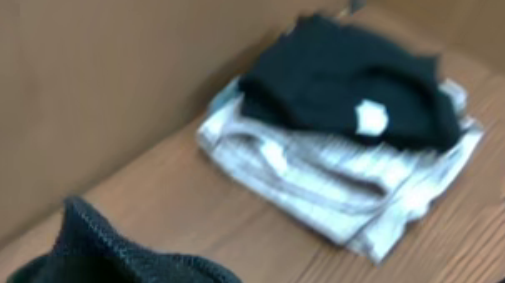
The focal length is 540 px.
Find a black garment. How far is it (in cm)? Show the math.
Position in the image: (330, 65)
Endpoints: (256, 62), (450, 101)
Size in the image = √((450 − 256)² + (101 − 62)²) = 198 px
Real size ≈ 23.5 cm
Depth = focal length × real size ÷ size in the image = 540 × 23.5 ÷ 198 = 64.1 cm
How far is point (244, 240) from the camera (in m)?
0.646
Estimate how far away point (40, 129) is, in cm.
54.3
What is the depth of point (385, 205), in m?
0.622
